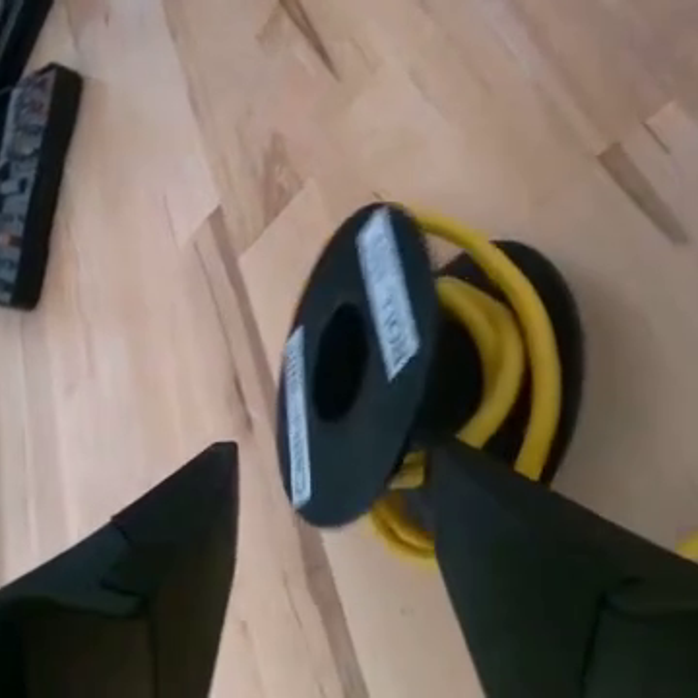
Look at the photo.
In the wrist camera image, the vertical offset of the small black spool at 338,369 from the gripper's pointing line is 0.006 m up.
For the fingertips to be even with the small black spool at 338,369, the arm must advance 0.029 m.
